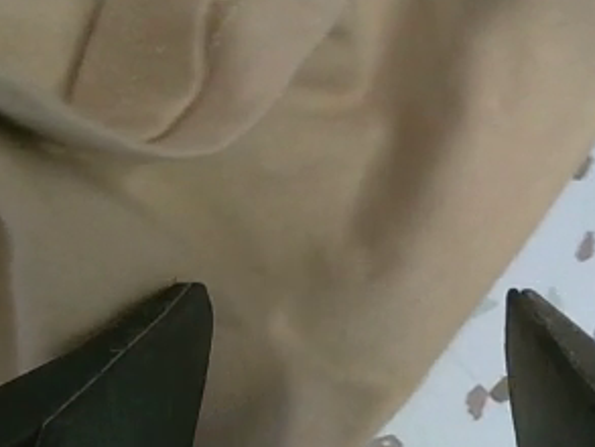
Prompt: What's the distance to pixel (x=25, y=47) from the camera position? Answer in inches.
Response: 5.4

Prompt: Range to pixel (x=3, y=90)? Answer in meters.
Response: 0.127

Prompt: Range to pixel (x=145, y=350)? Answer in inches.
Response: 4.5

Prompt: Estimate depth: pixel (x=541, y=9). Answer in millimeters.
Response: 181

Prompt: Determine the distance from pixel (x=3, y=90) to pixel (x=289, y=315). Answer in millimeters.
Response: 75

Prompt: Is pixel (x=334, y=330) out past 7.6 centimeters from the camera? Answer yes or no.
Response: Yes.

